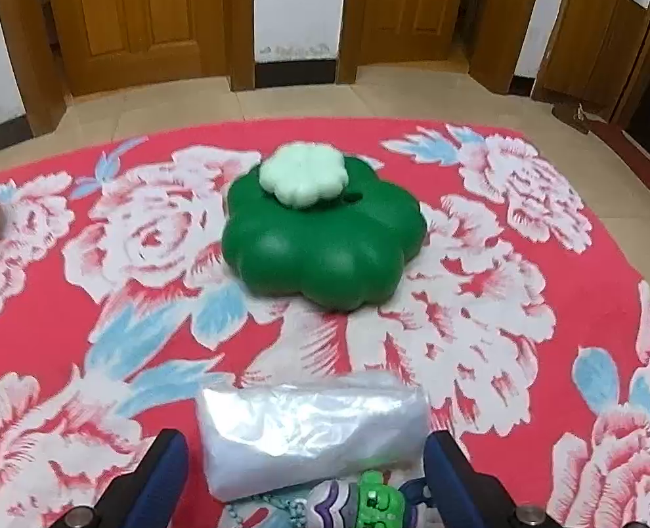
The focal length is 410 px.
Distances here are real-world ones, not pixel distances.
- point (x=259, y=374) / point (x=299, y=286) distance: 4.0 centimetres
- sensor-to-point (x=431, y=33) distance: 198.7 centimetres
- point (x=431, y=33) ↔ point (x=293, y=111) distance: 115.6 centimetres
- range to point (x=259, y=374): 14.8 centimetres
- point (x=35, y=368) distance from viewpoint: 13.9 centimetres
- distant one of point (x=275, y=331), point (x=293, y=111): point (x=293, y=111)
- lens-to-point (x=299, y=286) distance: 16.5 centimetres
